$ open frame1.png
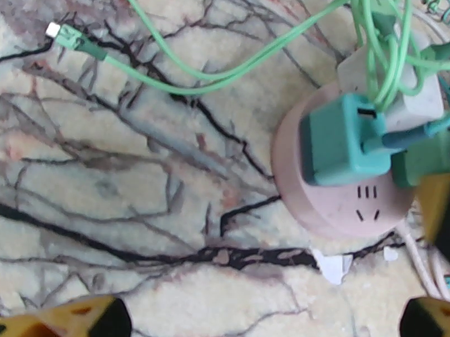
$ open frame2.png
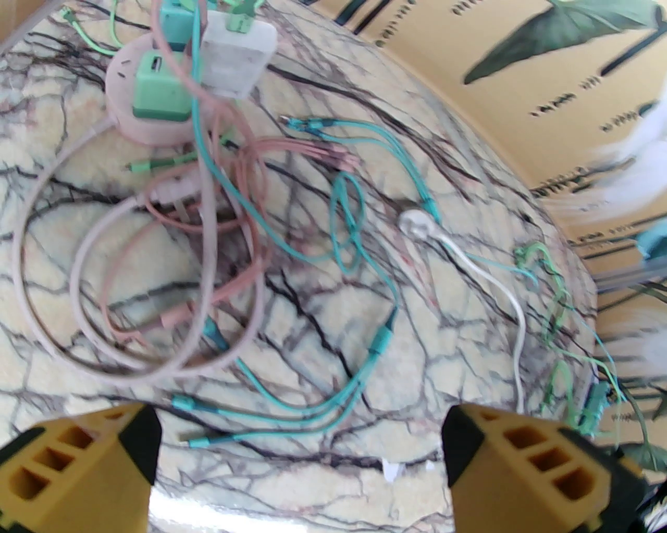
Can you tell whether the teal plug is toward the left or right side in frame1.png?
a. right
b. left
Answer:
a.
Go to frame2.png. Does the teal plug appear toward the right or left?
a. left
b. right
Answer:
a.
